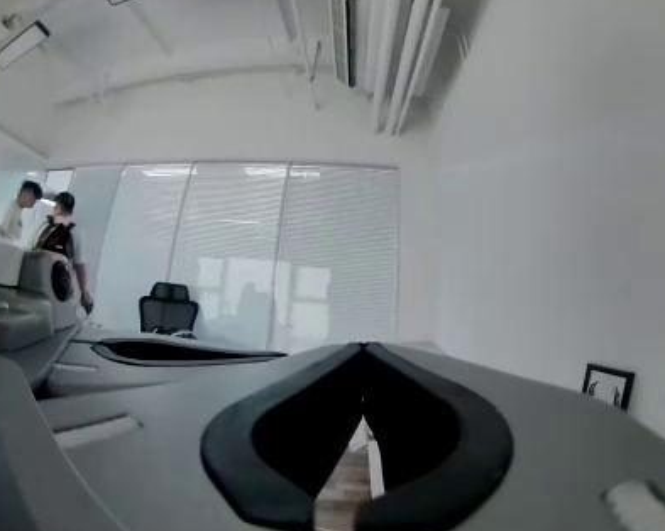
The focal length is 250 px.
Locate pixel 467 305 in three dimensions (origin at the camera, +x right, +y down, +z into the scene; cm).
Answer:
(82.0, 26.7, 145.4)

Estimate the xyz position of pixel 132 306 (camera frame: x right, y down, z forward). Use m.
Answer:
(-2.200, 0.528, 2.531)

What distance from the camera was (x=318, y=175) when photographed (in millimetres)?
2489

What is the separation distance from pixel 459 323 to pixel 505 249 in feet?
2.337

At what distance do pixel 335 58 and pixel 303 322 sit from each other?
2361 millimetres

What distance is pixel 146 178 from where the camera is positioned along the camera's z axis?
8.723 feet

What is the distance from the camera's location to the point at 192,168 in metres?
2.627

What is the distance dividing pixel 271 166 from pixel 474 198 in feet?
6.651

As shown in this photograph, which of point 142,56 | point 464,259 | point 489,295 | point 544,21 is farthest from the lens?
point 142,56

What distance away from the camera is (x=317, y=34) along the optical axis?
1973mm

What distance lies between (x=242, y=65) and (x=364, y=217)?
2338mm

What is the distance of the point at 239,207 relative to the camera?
2535 millimetres

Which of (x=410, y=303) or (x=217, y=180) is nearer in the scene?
(x=410, y=303)

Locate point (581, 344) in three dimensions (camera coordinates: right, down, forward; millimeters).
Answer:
(731, 276, 569)

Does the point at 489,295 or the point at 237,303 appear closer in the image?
the point at 489,295

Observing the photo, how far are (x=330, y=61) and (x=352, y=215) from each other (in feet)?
5.820

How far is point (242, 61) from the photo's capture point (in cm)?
233.9

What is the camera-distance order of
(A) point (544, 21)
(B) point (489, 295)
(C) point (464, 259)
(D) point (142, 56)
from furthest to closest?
(D) point (142, 56)
(C) point (464, 259)
(B) point (489, 295)
(A) point (544, 21)

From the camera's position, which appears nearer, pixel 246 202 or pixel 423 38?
pixel 423 38

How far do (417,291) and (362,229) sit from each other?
77.7 cm

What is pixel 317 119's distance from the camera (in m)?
2.534

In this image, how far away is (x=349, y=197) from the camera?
2.444 metres

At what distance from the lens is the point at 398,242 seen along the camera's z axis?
2347 millimetres
